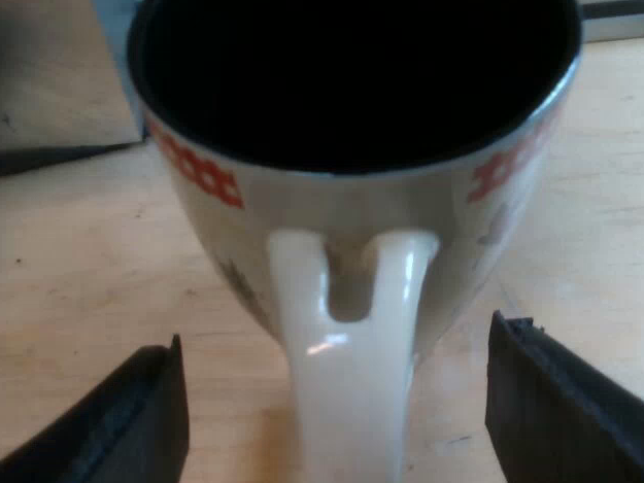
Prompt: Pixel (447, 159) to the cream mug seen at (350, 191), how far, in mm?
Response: ~15 mm

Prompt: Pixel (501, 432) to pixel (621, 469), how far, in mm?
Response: ~42 mm

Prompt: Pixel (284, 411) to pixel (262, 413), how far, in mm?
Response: ~6 mm

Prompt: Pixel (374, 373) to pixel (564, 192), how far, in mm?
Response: ~157 mm

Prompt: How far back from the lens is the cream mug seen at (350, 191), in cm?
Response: ~9.7 cm

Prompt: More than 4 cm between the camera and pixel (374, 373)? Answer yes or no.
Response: yes

